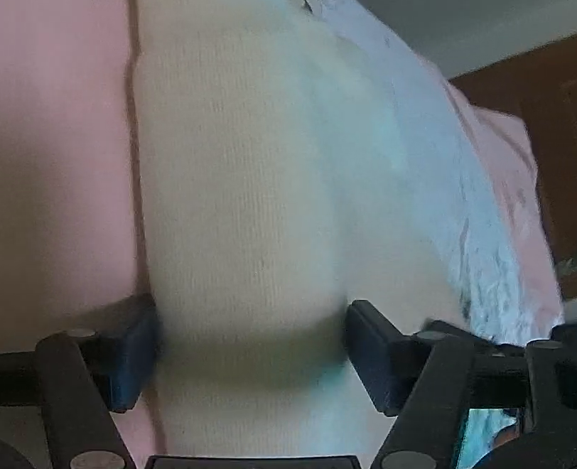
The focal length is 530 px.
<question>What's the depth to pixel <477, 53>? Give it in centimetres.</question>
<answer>Approximately 167.4 cm.</answer>
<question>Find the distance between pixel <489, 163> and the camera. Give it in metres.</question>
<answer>That's 0.730 m.</answer>
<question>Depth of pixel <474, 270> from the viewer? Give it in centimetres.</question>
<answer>Close to 47.3 cm.</answer>
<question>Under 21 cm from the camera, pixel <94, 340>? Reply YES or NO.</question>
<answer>YES</answer>
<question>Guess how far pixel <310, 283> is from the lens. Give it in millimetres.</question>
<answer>It's roughly 149 mm from the lens.</answer>
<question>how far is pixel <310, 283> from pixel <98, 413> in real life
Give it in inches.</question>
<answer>The distance is about 3.2 in.</answer>
